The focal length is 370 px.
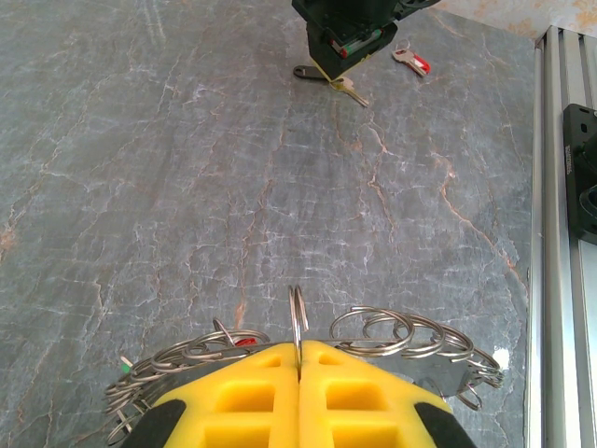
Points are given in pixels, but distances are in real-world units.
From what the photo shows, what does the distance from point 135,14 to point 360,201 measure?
0.351 metres

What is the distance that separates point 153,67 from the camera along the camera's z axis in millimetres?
374

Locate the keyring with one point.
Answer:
(297, 317)

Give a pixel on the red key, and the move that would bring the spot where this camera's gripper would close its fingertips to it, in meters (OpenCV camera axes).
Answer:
(415,63), offset (0.144, -0.228, 0.343)

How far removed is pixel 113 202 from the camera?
0.277 m

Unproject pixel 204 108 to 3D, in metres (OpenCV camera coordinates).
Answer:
(-0.085, -0.111, 0.349)

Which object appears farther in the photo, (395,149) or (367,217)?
(395,149)

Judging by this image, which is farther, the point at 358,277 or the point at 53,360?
the point at 358,277

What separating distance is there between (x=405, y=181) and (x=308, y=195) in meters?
0.092

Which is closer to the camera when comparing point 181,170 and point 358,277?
point 358,277

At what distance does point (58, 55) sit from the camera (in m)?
0.366

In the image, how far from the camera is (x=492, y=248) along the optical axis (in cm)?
29.8

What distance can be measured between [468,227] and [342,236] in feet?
0.365

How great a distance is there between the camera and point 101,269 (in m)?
0.246

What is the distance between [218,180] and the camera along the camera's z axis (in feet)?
0.990

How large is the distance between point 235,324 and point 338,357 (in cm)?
16.6

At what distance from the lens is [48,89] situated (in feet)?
1.106

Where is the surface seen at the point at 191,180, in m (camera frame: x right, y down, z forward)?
(-0.083, -0.036, 0.298)

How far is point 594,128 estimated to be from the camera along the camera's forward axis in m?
0.403
